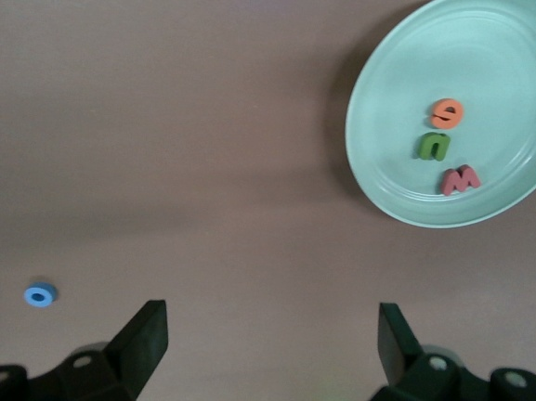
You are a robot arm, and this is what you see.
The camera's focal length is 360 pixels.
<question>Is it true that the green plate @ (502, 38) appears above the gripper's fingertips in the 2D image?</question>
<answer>Yes</answer>
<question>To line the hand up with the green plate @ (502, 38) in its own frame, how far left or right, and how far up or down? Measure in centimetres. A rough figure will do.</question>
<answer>Right by 17cm; up by 16cm</answer>
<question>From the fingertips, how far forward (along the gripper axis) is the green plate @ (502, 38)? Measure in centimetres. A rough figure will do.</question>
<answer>13cm</answer>
